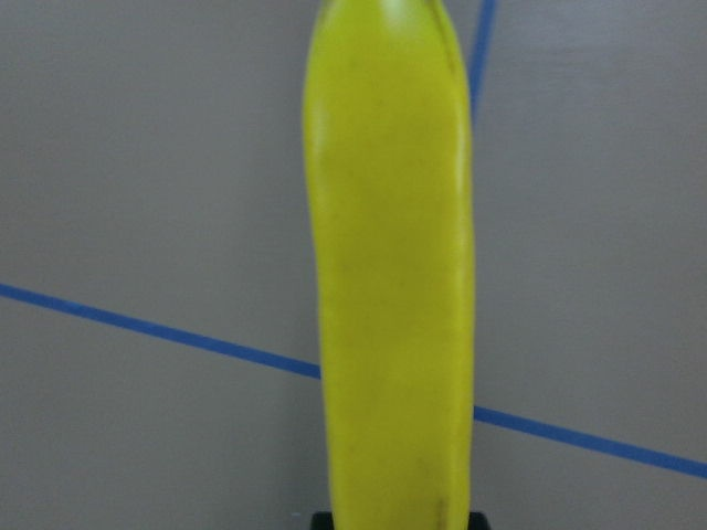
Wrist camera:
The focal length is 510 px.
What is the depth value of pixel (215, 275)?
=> 378 mm
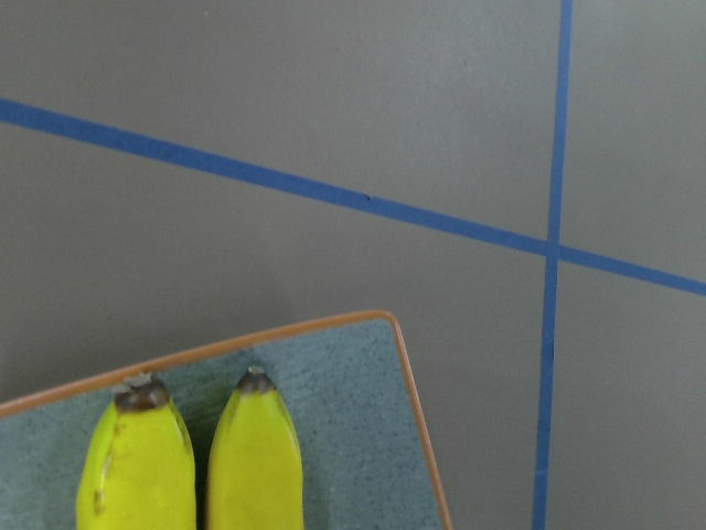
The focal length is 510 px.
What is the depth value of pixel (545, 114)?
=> 347 mm
